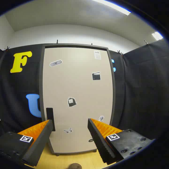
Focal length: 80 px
Give me the depth of the dark handle at [50, 116]. Answer in centimeters.
30.7
Is the shoe cabinet door at [77, 98] out past 75 cm from the camera? Answer yes or no.
no
Can you tell how far pixel [113, 88] is from the camera? Answer in centimeters.
39.9
